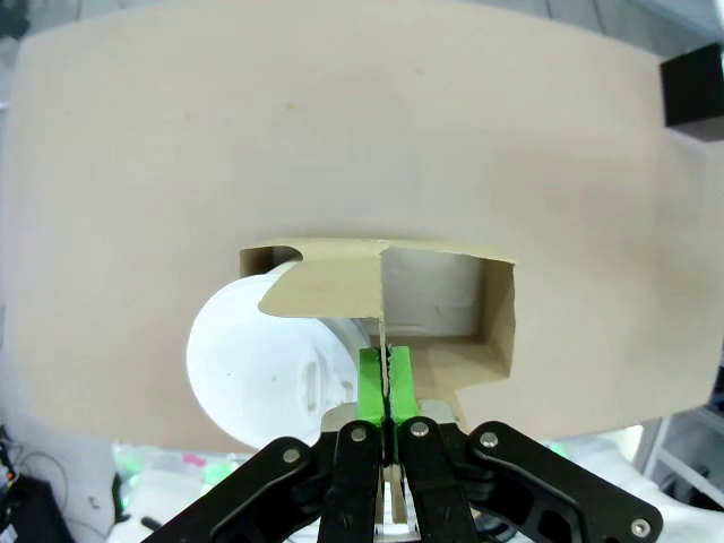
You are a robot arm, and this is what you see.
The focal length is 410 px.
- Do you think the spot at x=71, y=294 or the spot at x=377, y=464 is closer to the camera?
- The spot at x=377, y=464, by the look of it.
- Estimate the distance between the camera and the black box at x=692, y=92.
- Its depth is about 41.1 cm.
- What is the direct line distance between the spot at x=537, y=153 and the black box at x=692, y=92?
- I get 28.8 cm.
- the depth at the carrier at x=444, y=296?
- That's 49.2 cm.
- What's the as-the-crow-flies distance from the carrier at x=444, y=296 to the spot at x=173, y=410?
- The distance is about 38.5 cm.
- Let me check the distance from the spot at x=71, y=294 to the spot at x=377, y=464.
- ~54.3 cm
